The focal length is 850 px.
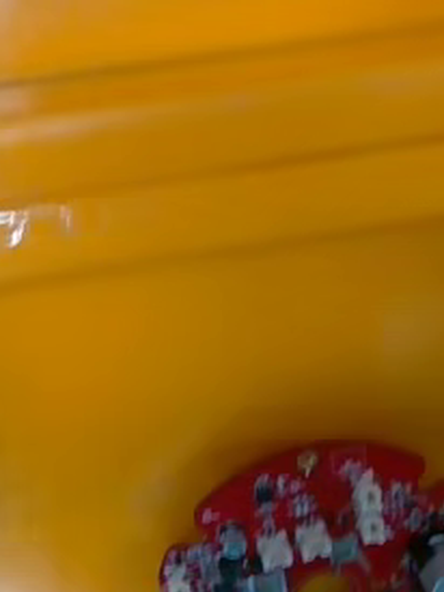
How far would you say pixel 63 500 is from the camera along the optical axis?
240mm

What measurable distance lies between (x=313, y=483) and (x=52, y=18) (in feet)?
0.46

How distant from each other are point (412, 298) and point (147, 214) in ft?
0.35

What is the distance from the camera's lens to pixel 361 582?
256 millimetres

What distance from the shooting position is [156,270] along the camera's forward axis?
0.740 feet

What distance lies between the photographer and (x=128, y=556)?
248mm

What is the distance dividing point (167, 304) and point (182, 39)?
0.07 meters

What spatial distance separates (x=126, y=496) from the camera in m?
0.24

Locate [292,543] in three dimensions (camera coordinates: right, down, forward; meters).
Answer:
(0.019, 0.069, 0.242)

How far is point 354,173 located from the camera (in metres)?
0.16

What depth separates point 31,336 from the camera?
22.5 centimetres

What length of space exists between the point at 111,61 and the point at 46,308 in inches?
2.63

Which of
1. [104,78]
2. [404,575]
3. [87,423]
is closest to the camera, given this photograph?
[104,78]

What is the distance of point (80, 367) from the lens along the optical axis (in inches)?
9.05

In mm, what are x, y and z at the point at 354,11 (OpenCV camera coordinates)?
(34, -73, 215)

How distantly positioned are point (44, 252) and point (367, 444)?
12.1cm

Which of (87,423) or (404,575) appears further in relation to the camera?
(404,575)

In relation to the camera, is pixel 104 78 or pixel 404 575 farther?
pixel 404 575

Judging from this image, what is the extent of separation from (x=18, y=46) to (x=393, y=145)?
100 mm

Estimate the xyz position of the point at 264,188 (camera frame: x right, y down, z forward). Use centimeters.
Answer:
(0.8, -2.0, 15.9)

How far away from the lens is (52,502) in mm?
239

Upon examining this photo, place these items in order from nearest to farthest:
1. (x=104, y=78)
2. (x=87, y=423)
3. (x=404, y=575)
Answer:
(x=104, y=78), (x=87, y=423), (x=404, y=575)
